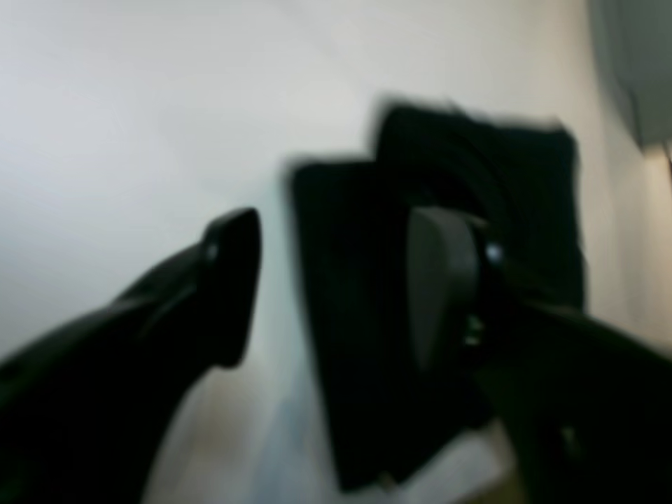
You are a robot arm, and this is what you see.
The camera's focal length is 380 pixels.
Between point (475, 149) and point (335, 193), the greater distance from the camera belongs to point (475, 149).
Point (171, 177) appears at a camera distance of 17.7 cm.
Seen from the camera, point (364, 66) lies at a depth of 25.3 cm.
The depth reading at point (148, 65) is 18.1 cm.
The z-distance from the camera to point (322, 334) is 19.3 cm.
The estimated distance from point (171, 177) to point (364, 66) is 15.1 cm.
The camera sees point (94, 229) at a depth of 15.6 cm.
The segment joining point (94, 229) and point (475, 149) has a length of 24.4 cm.
